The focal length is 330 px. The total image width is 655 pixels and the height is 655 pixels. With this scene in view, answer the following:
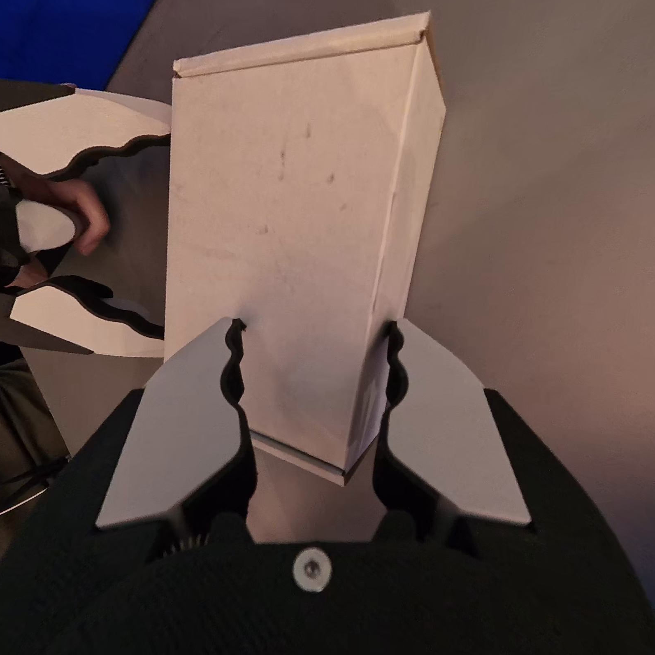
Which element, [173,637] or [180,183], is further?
[180,183]

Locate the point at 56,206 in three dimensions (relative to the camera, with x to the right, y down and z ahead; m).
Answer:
(-0.153, -0.067, 0.183)

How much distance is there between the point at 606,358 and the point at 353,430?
10.5 centimetres

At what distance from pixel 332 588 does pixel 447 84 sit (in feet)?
0.595

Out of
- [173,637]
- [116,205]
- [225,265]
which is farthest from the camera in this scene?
[116,205]

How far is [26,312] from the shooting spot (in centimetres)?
16.4

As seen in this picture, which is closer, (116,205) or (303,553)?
(303,553)

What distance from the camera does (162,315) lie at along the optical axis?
237mm

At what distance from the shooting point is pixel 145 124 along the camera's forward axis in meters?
0.155

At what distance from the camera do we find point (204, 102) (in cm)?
13.5

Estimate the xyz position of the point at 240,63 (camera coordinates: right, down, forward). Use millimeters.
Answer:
(-33, -97, 125)

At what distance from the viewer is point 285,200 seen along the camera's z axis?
4.95 inches

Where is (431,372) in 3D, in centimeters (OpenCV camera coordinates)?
(3.0, 1.3, 9.8)

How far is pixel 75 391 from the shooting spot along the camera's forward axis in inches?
11.66

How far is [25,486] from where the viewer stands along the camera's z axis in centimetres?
32.1

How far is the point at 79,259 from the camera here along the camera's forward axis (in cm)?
27.2

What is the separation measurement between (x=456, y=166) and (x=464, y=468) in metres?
0.132

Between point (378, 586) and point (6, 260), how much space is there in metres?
0.209

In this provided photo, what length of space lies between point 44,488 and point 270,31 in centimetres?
44.9

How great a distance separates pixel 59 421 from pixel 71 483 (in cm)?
33.4

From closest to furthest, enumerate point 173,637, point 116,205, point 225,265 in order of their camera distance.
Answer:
point 173,637 < point 225,265 < point 116,205

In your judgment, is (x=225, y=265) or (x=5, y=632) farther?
(x=225, y=265)

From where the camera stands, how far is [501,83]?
0.140 meters
